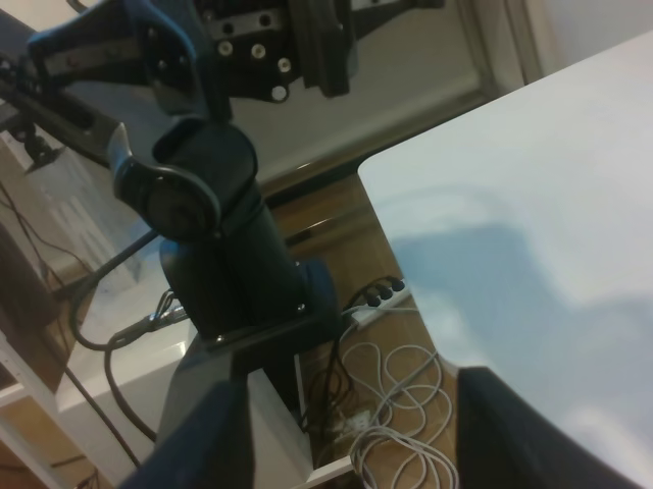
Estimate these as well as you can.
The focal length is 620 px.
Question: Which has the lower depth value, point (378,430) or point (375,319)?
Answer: Point (378,430)

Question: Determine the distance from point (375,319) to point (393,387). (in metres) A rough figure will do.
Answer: 0.4 m

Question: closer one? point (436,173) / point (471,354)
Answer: Point (471,354)

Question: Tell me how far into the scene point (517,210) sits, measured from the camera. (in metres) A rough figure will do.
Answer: 0.6 m

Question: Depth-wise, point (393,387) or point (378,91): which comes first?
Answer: Point (393,387)

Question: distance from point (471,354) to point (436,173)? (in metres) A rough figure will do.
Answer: 0.3 m

